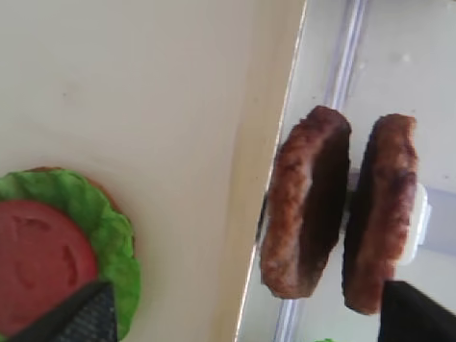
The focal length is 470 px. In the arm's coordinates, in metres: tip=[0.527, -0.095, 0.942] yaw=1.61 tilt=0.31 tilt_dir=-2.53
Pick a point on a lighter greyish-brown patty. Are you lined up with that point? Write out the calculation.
Lighter greyish-brown patty: pixel (296, 221)
Going straight down, the gripper lands at: (273, 257)
Offset right in the picture ≈ 0.009 m
Offset up in the picture ≈ 0.016 m
Picture right, in the arm's axes = (cos(yaw), sin(yaw)) = (cos(1.61), sin(1.61)) = (-0.039, 0.999)
Picture up, in the arm's axes = (-sin(yaw), cos(yaw)) = (-0.999, -0.039)
Move = offset right · picture right + offset up · picture up = 0.009 · (-0.039, 0.999) + 0.016 · (-0.999, -0.039) = (-0.016, 0.008) m
Target = tip + move = (0.527, -0.095) + (-0.016, 0.008) = (0.511, -0.087) m
Distance to move = √((-0.016)² + 0.008²) = 0.018 m
Lined up (within 0.02 m)? 0.018 < 0.02, so yes
